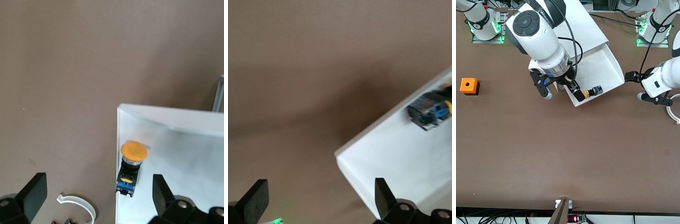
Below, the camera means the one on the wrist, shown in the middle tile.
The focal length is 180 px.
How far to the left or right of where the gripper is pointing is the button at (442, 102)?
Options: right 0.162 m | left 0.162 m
right 0.162 m
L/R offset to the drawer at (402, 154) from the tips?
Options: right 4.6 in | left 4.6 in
right 4.6 in
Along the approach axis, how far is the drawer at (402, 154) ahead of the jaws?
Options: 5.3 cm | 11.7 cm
11.7 cm
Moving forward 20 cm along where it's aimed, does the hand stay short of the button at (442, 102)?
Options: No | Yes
No
